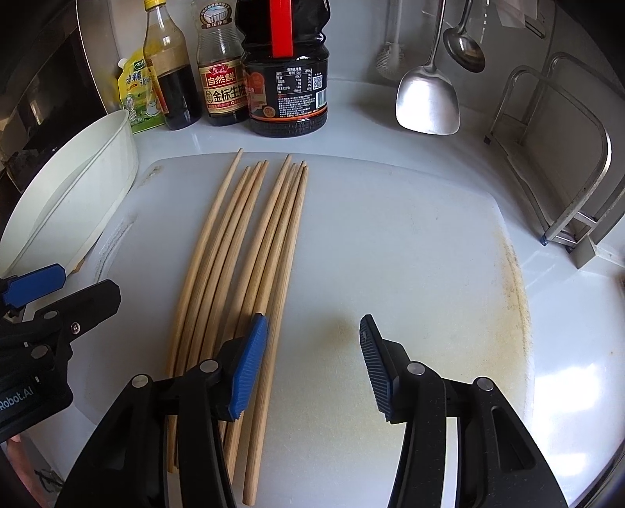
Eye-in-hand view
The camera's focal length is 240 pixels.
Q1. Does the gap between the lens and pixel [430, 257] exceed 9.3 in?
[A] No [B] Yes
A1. A

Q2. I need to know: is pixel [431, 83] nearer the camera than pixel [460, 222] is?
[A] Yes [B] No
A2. B

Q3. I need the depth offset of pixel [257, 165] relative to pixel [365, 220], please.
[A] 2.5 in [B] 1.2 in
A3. B

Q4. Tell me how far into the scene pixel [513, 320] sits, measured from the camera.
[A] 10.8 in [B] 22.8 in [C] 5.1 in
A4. C

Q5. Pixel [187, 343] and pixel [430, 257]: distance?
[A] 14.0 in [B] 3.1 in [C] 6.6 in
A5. C

